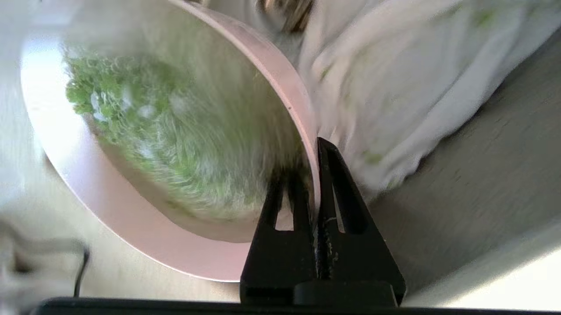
Operator: Looking at this photo, what's the depth of pixel (398, 92)?
Robot: 36.7 cm.
Operator: Is the separation between the greens at (144, 127) and the camera under 10 cm? (Y/N)
Robot: N.
Operator: Report the point-to-point distance between pixel (143, 161) and the white cloth at (394, 87).
Robot: 31.6 cm.
Operator: Say whether pixel (505, 245) is located less than 10 cm from the camera that shot this. (Y/N)
Robot: N.
Operator: distance camera the bowl at (144, 184)
Robot: 17.5 cm.
